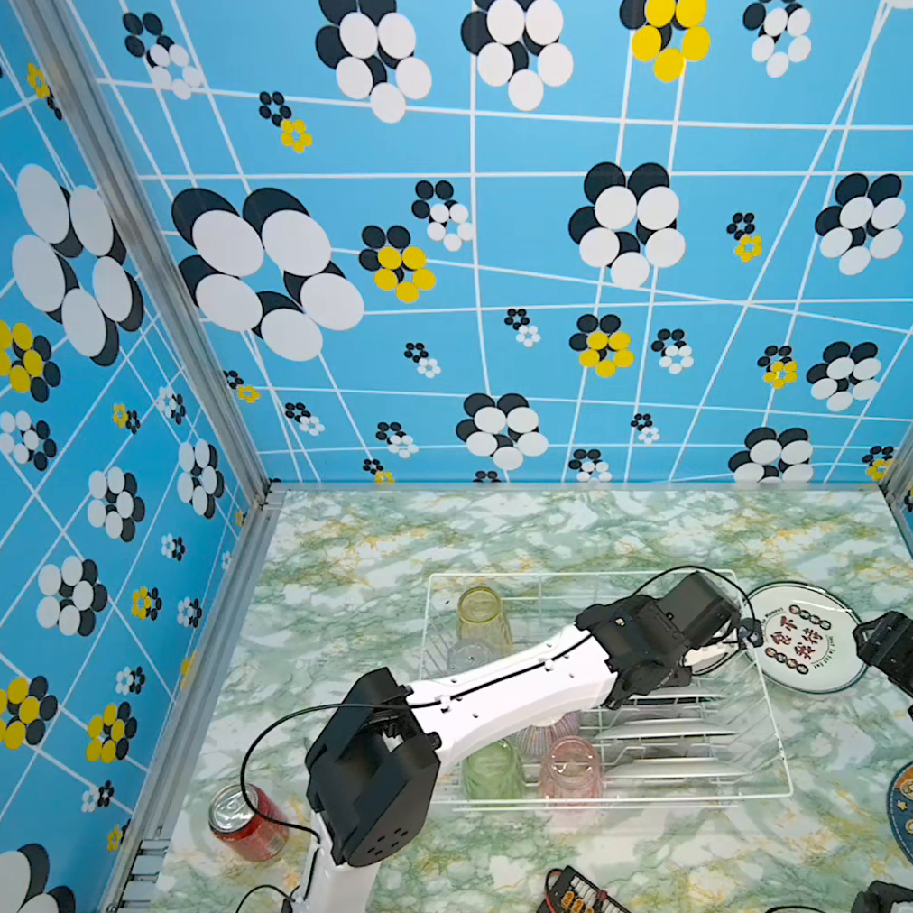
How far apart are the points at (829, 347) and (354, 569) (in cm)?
84.6
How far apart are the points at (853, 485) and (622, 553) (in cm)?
47.1
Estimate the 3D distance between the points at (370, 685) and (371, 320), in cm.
69.4
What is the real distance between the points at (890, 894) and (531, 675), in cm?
44.9
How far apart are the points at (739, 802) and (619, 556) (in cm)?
43.1
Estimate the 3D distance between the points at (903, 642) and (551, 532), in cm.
59.2
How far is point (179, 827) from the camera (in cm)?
85.5
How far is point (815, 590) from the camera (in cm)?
105.7
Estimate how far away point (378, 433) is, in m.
1.181
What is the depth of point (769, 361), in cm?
107.2
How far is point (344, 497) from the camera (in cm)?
121.7
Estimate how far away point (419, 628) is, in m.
1.032
